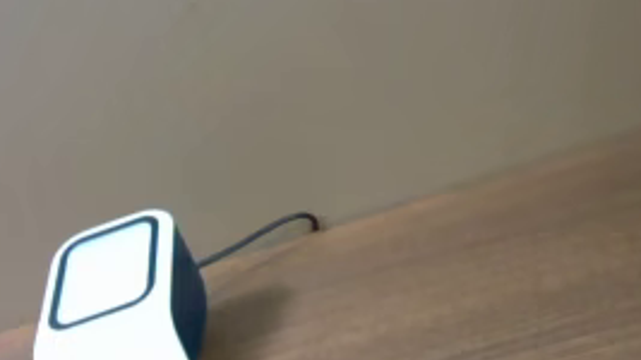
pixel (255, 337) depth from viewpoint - 0.536 m
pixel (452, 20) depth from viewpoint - 0.572 m
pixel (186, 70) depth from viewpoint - 0.612 m
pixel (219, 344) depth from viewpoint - 0.546 m
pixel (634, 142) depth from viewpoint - 0.566 m
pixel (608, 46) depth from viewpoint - 0.565 m
